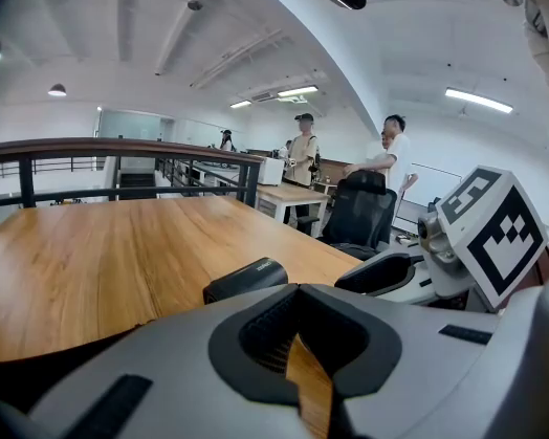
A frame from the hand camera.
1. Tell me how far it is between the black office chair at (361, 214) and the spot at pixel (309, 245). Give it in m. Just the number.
0.86
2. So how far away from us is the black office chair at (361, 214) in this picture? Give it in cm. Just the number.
111
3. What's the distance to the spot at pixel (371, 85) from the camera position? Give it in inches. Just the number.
66
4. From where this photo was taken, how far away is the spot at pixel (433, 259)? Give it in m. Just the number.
0.09
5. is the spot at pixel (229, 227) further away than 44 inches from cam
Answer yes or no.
No
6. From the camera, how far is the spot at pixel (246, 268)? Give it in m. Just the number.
0.23
